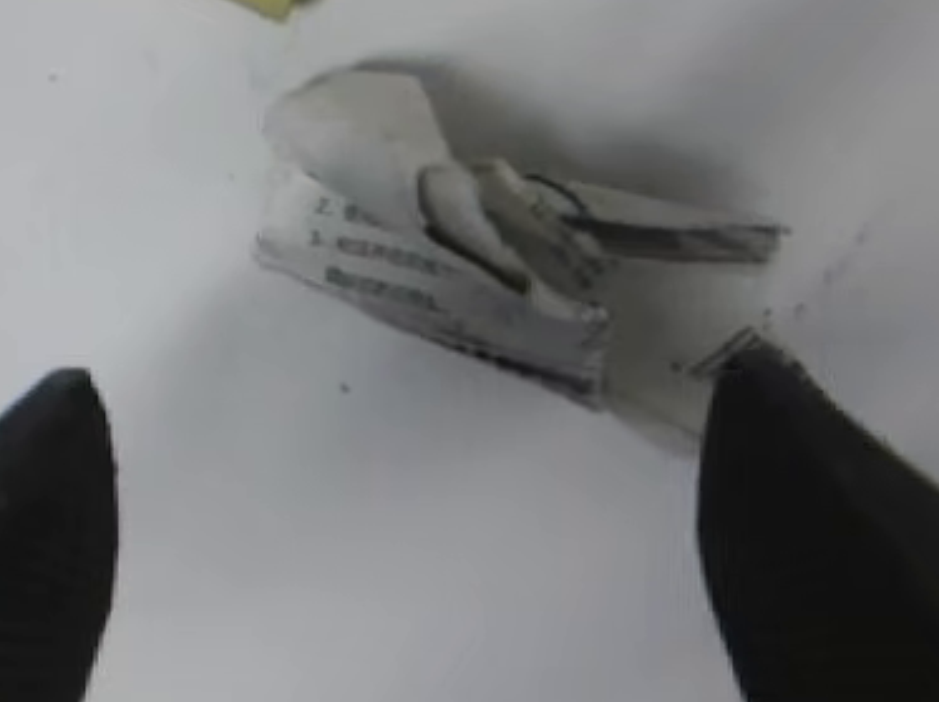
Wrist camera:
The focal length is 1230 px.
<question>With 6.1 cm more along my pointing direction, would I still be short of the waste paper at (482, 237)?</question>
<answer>no</answer>
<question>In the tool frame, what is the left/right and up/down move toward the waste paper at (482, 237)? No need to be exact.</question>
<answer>1 cm to the right, 1 cm up</answer>
